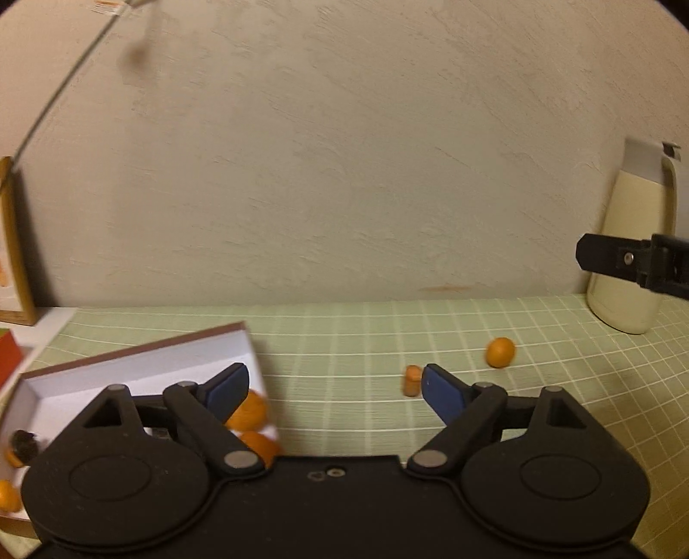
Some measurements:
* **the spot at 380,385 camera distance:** 29.9 centimetres.
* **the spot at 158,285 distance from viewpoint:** 45.8 centimetres.
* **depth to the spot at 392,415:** 26.6 centimetres.
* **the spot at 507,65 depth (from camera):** 28.5 centimetres.
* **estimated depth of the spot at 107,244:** 42.5 centimetres.
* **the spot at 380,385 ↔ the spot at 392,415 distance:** 3.8 centimetres.
